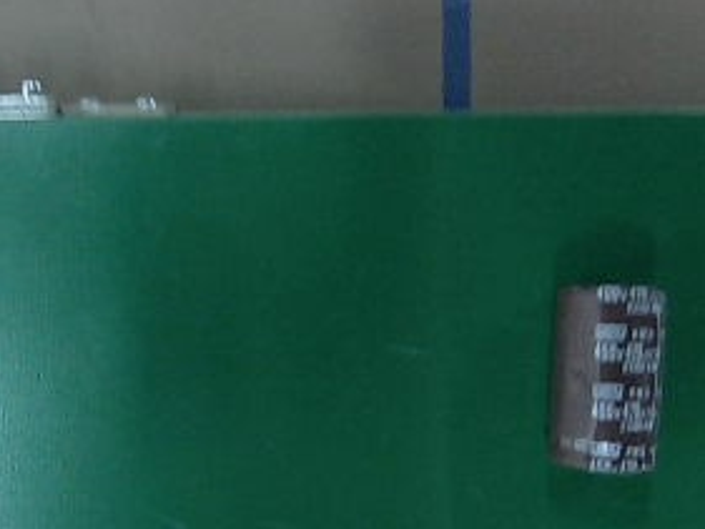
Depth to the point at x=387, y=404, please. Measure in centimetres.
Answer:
~33.9 cm
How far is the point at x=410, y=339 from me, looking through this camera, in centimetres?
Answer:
~34.1 cm
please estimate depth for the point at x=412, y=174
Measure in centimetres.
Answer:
~34.0 cm
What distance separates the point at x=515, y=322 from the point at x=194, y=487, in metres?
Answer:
~0.106 m
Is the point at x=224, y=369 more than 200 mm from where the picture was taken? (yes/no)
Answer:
yes
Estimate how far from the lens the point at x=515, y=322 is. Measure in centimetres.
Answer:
~34.7 cm
